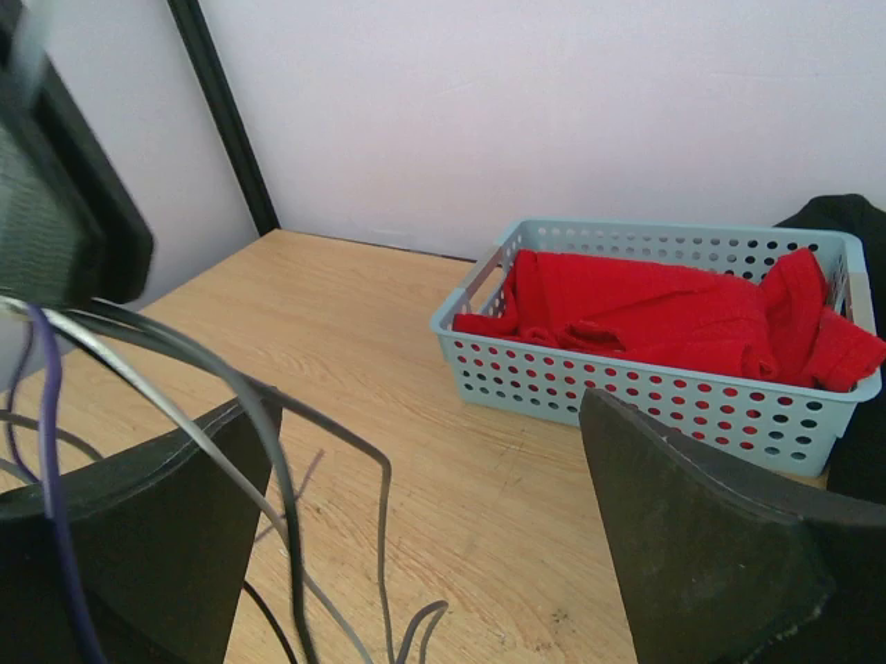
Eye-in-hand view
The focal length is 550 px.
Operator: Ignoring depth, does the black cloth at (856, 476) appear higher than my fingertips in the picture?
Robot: no
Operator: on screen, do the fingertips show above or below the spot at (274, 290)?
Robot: below
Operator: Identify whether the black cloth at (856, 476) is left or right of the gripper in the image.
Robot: right
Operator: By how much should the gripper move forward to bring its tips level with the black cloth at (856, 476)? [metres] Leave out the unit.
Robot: 0.059
